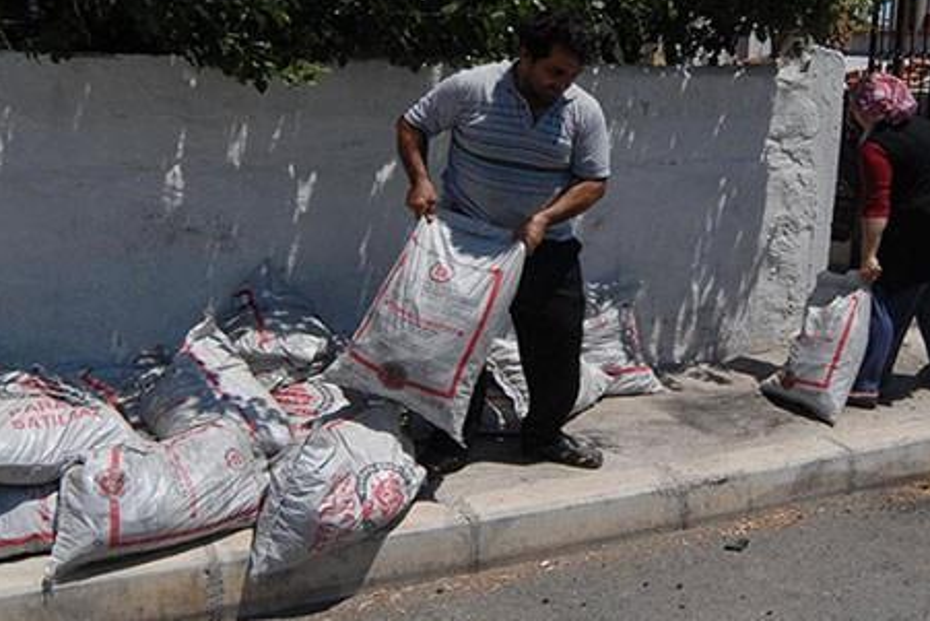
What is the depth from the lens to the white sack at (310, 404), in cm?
393.6
